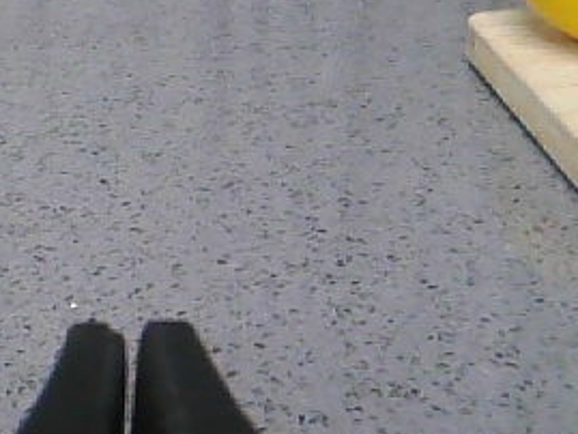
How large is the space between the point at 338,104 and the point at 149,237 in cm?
11.5

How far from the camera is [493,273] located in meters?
0.303

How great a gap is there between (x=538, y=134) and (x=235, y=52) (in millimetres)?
144

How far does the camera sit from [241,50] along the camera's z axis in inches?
17.99

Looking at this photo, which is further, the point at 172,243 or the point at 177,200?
the point at 177,200

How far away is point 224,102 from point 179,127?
0.089 feet

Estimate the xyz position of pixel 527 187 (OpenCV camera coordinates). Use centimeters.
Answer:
(7.3, -1.0, 34.5)

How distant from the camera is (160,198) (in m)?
0.340

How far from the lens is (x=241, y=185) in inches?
13.70

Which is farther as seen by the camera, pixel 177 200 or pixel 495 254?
pixel 177 200

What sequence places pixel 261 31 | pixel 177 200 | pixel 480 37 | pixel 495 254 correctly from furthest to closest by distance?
pixel 261 31, pixel 480 37, pixel 177 200, pixel 495 254

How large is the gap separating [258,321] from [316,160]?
0.094 m

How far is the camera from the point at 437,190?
0.344m

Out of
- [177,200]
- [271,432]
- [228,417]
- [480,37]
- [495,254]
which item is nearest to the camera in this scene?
[228,417]

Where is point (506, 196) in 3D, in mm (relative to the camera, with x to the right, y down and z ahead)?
(66, -7, 341)

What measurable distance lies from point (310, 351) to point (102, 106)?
0.170 metres

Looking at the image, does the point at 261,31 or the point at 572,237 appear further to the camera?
the point at 261,31

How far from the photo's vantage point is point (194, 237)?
0.319m

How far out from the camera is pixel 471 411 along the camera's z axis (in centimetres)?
25.5

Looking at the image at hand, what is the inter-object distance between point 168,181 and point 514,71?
5.02 inches

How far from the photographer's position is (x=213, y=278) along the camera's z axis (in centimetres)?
30.1

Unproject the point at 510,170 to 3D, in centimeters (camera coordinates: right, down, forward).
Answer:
(7.0, -1.6, 35.5)

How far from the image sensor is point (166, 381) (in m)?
0.097
